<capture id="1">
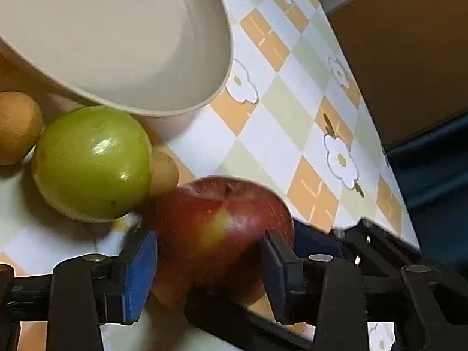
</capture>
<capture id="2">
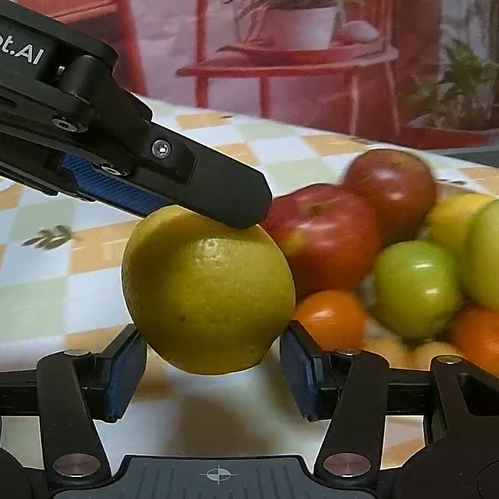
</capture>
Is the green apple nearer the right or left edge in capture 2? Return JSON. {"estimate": "right"}
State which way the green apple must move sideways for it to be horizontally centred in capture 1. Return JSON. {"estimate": "right"}
